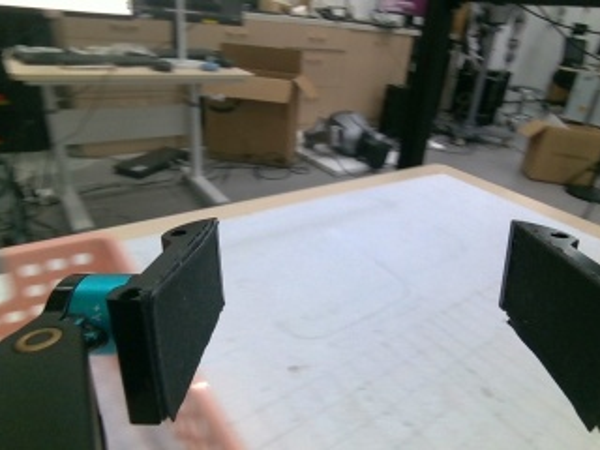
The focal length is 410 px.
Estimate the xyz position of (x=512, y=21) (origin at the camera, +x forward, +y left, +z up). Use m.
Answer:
(3.446, -1.868, 1.786)

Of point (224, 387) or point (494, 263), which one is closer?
point (224, 387)

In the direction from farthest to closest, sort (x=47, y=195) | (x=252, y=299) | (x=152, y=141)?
(x=152, y=141) > (x=47, y=195) > (x=252, y=299)

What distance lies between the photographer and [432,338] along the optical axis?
1.134ft

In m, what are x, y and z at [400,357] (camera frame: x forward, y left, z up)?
(0.324, -0.081, -0.107)

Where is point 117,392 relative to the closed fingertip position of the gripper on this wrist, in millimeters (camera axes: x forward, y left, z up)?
(159, 135, -102)

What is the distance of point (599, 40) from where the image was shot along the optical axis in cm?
320.2

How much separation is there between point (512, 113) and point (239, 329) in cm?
465.3

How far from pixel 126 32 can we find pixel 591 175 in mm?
2928

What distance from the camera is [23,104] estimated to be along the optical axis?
2.323 m

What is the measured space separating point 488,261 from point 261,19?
2.550 metres

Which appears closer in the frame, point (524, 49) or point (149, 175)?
point (149, 175)

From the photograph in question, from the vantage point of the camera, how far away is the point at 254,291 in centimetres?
38.8

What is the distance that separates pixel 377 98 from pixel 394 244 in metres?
3.204

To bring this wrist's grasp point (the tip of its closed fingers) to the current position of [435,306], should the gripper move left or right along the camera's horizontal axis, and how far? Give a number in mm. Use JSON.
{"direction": "right", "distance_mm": 115}

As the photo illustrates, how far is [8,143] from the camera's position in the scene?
235.9 cm

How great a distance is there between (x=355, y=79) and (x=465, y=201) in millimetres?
2834

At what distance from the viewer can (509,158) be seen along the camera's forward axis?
3.156 meters

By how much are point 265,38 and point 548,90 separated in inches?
125.80

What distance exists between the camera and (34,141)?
2.416m

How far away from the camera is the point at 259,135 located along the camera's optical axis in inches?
97.30

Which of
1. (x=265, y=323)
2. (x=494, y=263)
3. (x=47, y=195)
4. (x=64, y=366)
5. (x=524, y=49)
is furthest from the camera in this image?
(x=524, y=49)

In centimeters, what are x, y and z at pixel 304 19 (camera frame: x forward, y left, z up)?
(278.8, -3.6, 141.0)

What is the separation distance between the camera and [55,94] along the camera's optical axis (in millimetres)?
1694

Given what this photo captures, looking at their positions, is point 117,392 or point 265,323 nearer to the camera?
point 117,392

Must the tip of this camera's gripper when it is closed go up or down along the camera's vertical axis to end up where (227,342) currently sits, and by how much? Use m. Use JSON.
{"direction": "down", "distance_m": 0.086}

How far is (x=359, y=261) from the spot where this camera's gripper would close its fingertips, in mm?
341
